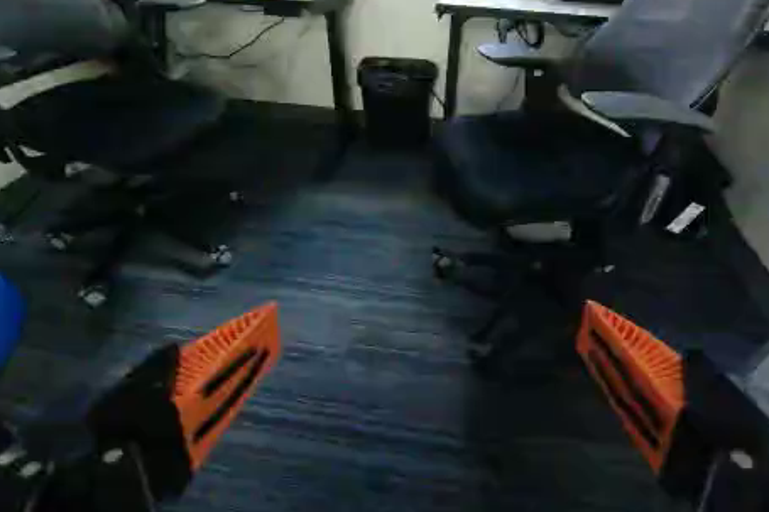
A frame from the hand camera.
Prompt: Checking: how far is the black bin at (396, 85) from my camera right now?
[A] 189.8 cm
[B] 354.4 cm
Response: A

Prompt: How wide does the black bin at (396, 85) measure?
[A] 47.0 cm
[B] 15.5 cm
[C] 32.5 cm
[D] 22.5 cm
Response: C

